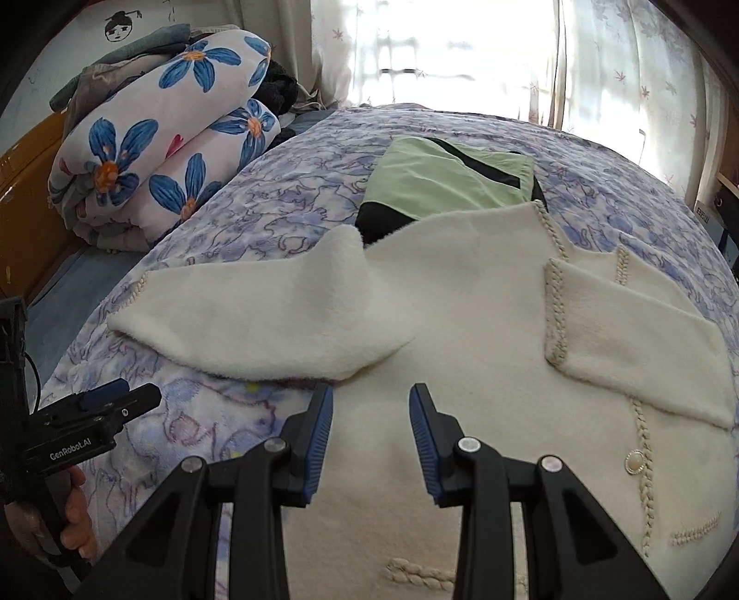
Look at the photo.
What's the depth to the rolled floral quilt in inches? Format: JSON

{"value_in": 14.8}

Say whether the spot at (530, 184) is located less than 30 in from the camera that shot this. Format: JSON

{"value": true}

